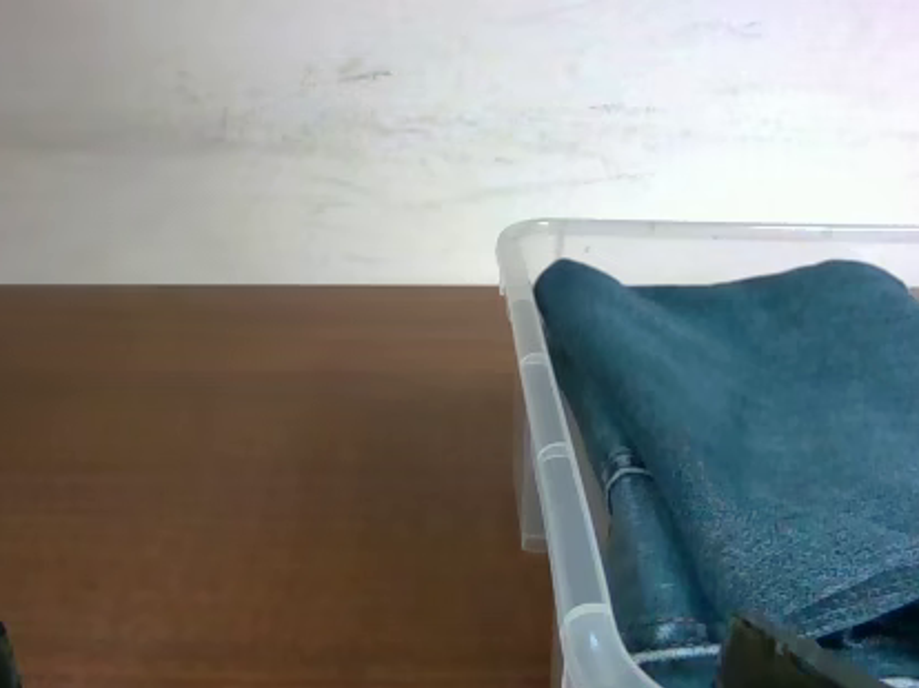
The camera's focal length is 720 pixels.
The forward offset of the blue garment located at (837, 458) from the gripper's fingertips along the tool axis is 121 millimetres.
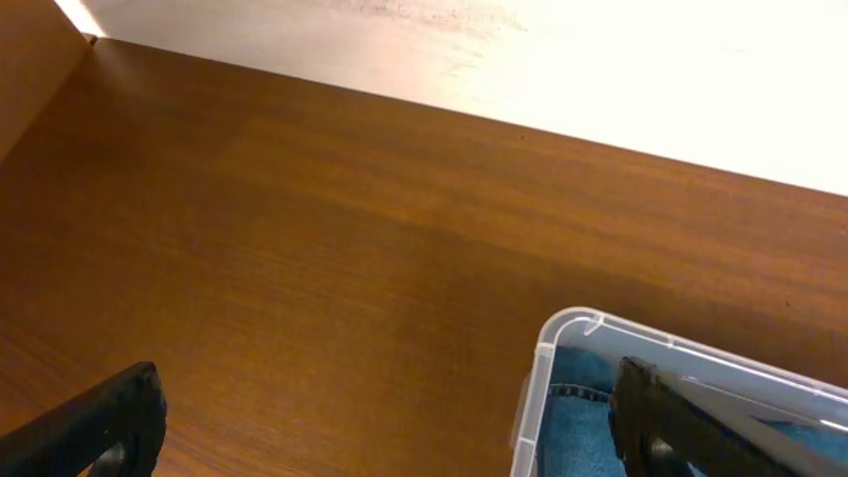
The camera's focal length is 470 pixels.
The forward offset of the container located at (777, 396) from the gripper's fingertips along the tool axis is 137 millimetres.
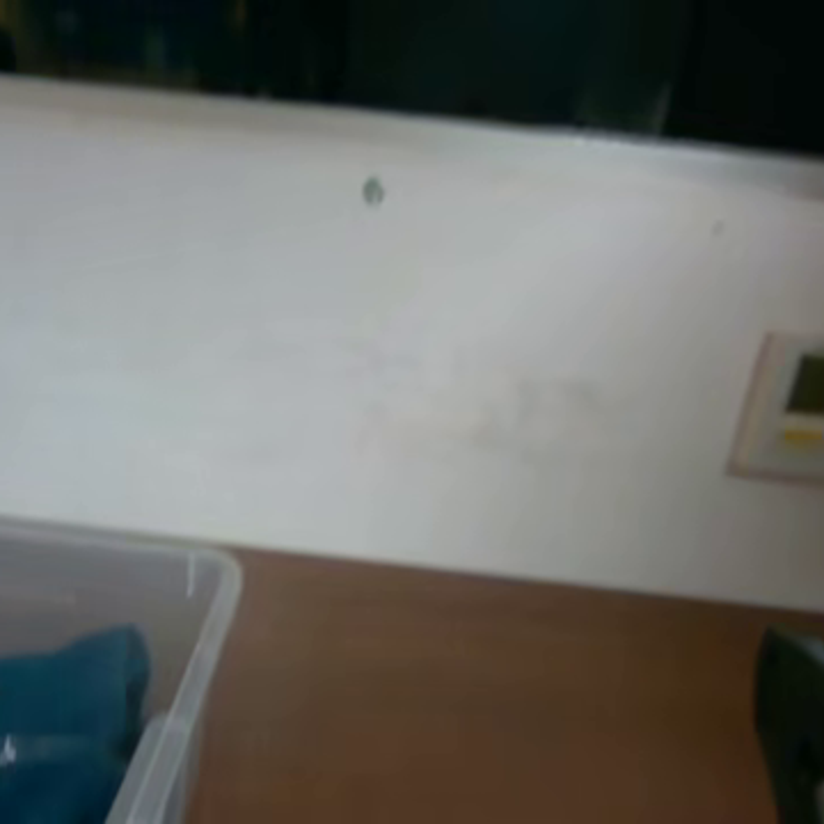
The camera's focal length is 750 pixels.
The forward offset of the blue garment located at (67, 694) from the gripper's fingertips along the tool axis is 206 millimetres.
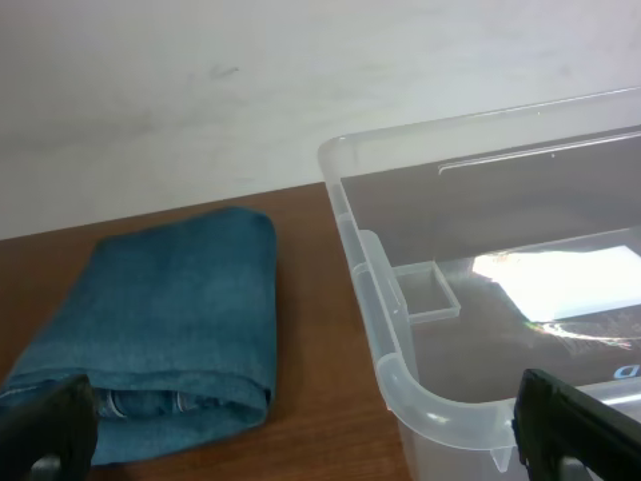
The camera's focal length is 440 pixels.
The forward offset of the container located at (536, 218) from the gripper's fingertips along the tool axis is 292 millimetres.
